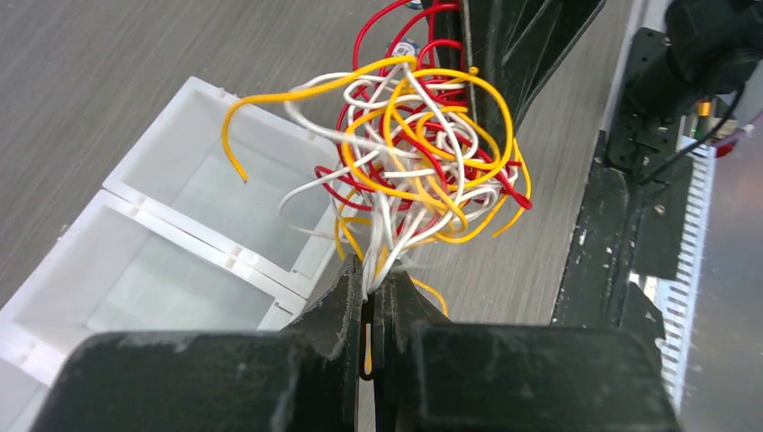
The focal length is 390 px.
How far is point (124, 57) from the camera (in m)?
0.437
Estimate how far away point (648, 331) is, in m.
0.363
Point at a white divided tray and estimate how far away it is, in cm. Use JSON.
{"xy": [175, 177], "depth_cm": 36.8}
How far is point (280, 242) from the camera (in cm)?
37.7
